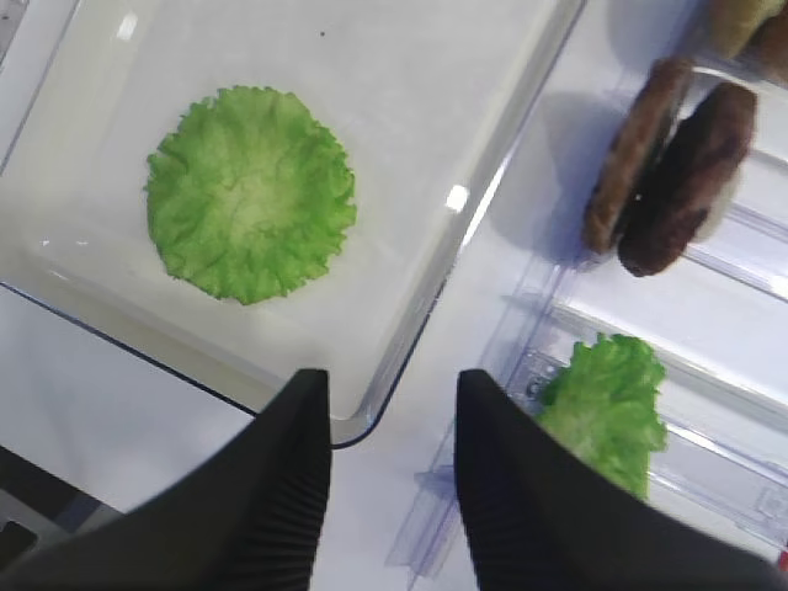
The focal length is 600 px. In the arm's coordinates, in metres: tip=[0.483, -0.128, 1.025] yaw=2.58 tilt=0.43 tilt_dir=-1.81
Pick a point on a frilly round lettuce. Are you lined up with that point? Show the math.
Frilly round lettuce: pixel (250, 187)
Spot straight below the gripper: (448, 331)
Offset right in the image ≈ -0.106 m
Offset up in the image ≈ 0.078 m
Image right, in the arm's axes = (cos(yaw), sin(yaw)) = (cos(2.58), sin(2.58)) = (-0.846, 0.533)
Image up, in the arm's axes = (-sin(yaw), cos(yaw)) = (-0.533, -0.846)
Move = offset right × image right + offset up × image up = -0.106 × (-0.846, 0.533) + 0.078 × (-0.533, -0.846) = (0.048, -0.122) m
Target = tip + move = (0.483, -0.128) + (0.048, -0.122) = (0.531, -0.250) m
Length of the move = √(0.048² + (-0.122)²) = 0.131 m
Lined up (within 0.02 m)? 0.131 ≥ 0.02, so no
